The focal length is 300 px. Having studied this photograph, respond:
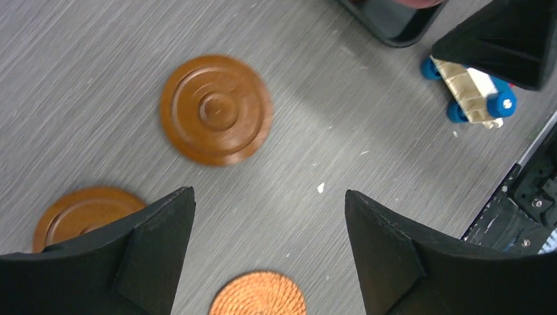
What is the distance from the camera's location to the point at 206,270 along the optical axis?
306 mm

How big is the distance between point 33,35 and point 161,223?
269 mm

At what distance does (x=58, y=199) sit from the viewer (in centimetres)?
26.3

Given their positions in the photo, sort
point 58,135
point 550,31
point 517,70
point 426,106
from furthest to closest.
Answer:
point 426,106, point 58,135, point 517,70, point 550,31

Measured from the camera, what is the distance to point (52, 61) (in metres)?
0.263

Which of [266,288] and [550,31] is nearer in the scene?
[550,31]

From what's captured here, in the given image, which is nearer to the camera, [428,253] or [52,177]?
[428,253]

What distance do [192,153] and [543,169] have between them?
44.4 centimetres

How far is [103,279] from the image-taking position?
7.0 cm

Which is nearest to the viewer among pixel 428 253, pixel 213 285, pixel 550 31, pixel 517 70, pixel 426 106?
pixel 428 253

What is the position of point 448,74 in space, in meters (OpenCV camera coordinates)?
(0.191, -0.093, 0.332)

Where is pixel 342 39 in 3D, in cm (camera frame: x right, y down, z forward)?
(7.0, -13.0, 32.6)

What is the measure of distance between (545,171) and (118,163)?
1.699 ft

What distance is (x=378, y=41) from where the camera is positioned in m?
0.336

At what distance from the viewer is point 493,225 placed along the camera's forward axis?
1.271ft

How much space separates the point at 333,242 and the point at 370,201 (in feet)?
0.752

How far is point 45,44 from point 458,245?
0.341 metres

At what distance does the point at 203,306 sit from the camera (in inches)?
12.09

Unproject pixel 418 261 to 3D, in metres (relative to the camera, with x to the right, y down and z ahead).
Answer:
(0.036, 0.027, 0.076)

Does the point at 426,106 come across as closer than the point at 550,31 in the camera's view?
No

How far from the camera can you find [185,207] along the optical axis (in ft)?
0.445

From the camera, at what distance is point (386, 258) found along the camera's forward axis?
0.096 meters
